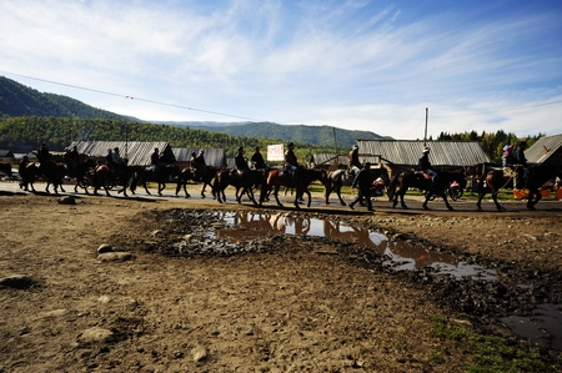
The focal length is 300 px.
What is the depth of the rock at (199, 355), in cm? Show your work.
Endpoints: (191, 354), (207, 354)
True span ≈ 17.4 cm
Span in the image = 207 - 191 = 16 px
Distance from the camera = focal length · true span / span in the image = 300 · 17.4 / 16 = 326.2 cm
